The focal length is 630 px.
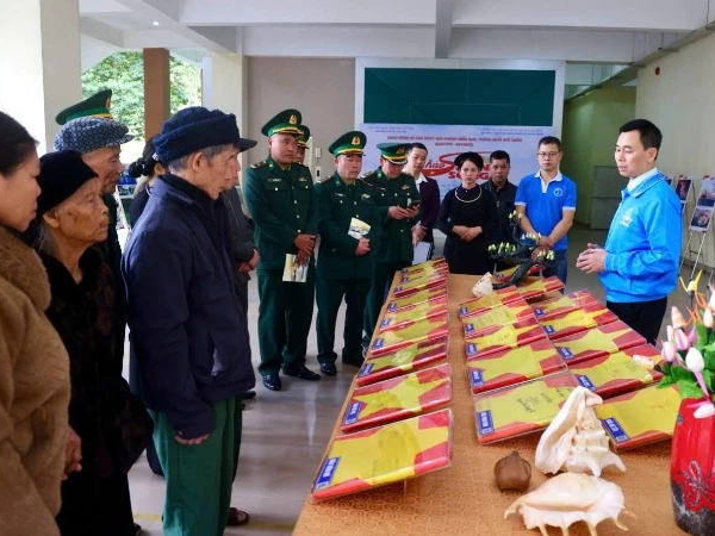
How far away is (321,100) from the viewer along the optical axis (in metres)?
10.3

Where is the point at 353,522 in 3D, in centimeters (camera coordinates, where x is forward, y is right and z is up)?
(109, -1, -44)

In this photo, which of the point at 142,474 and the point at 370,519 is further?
the point at 142,474

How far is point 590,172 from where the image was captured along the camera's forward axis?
45.7ft

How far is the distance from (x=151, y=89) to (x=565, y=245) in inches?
331

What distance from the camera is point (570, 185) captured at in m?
3.96

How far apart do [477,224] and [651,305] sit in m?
2.10

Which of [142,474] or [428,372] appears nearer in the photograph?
[428,372]

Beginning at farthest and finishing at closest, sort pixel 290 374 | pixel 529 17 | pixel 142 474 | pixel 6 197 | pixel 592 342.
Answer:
1. pixel 529 17
2. pixel 290 374
3. pixel 142 474
4. pixel 592 342
5. pixel 6 197

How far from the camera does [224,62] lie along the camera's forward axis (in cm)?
1003

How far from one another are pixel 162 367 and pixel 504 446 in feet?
2.66

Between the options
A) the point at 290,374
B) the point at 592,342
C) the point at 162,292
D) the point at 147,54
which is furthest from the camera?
the point at 147,54

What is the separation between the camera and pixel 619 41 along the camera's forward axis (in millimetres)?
10032

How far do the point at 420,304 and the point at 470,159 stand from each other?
7.33 ft

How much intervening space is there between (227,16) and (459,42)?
152 inches

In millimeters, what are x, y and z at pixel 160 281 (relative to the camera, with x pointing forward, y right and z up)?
(1488, -466, -32)

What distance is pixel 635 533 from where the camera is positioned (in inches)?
42.1

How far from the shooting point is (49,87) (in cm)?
518

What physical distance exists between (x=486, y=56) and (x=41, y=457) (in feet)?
32.4

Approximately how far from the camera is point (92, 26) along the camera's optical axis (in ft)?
30.1

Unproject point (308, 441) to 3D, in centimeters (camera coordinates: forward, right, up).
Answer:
(294, -23, -81)

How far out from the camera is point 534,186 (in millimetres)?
4035
